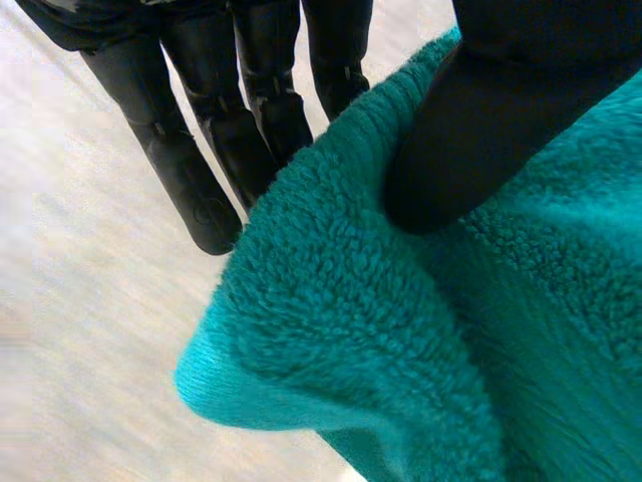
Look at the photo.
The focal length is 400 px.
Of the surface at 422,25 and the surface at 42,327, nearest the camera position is the surface at 42,327.
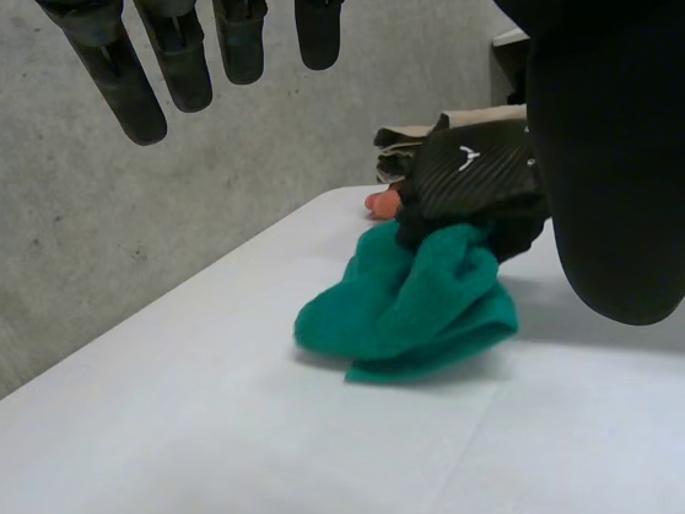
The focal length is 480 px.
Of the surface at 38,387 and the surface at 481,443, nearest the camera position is the surface at 481,443.
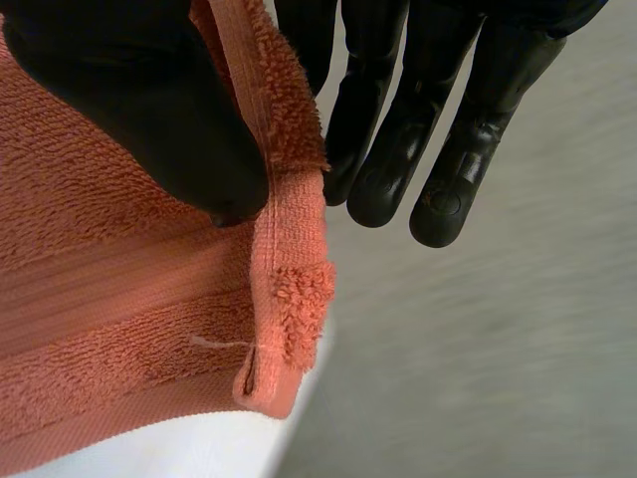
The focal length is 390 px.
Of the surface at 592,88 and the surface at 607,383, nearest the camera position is the surface at 592,88.
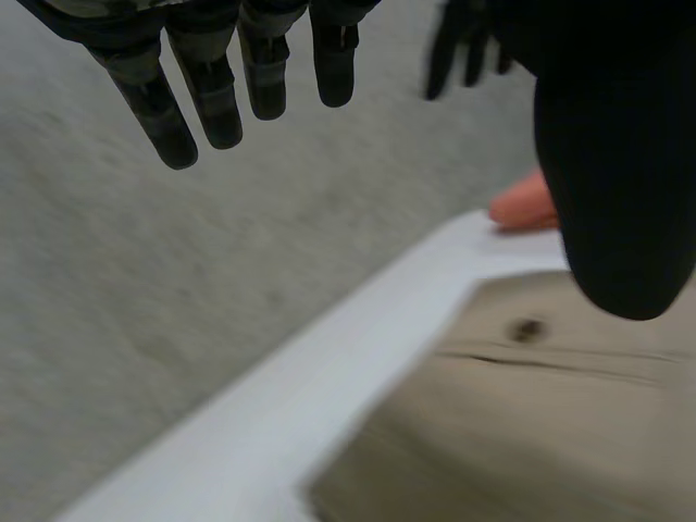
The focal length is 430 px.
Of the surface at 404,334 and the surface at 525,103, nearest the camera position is the surface at 404,334.
